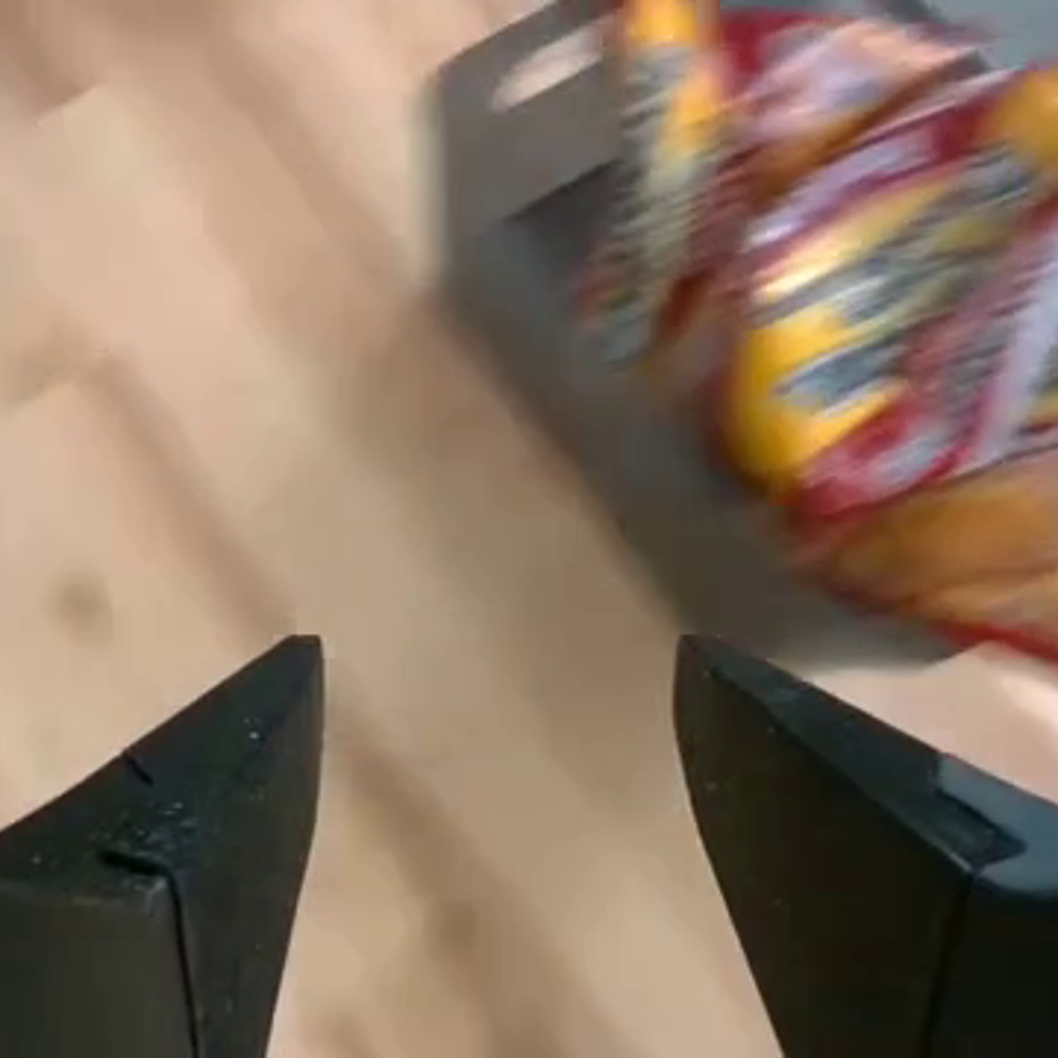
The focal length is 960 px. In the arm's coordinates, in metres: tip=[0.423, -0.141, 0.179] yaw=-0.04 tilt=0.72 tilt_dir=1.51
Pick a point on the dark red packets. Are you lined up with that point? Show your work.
Dark red packets: at (909, 324)
Spot straight below the gripper: (458, 812)
Error right in the image ≈ 0.099 m
Error up in the image ≈ 0.100 m
Image right, in the arm's axes = (cos(yaw), sin(yaw)) = (cos(-0.04), sin(-0.04)) = (0.999, -0.040)
Image up, in the arm's axes = (-sin(yaw), cos(yaw)) = (0.040, 0.999)
Move = error right × image right + error up × image up = 0.099 × (0.999, -0.040) + 0.100 × (0.040, 0.999) = (0.103, 0.096) m
Target = tip + move = (0.423, -0.141) + (0.103, 0.096) = (0.526, -0.045) m
Length of the move = √(0.103² + 0.096²) = 0.141 m
Lined up (within 0.02 m)? 0.141 ≥ 0.02, so no
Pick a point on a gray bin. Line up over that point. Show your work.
Gray bin: at (656, 483)
Spot straight below the gripper: (458, 812)
Error right in the image ≈ 0.051 m
Error up in the image ≈ 0.081 m
Image right, in the arm's axes = (cos(yaw), sin(yaw)) = (cos(-0.04), sin(-0.04)) = (0.999, -0.040)
Image up, in the arm's axes = (-sin(yaw), cos(yaw)) = (0.040, 0.999)
Move = error right × image right + error up × image up = 0.051 × (0.999, -0.040) + 0.081 × (0.040, 0.999) = (0.054, 0.079) m
Target = tip + move = (0.423, -0.141) + (0.054, 0.079) = (0.477, -0.062) m
Length of the move = √(0.054² + 0.079²) = 0.096 m
Already lined up (within 0.02 m)? 0.096 ≥ 0.02, so no
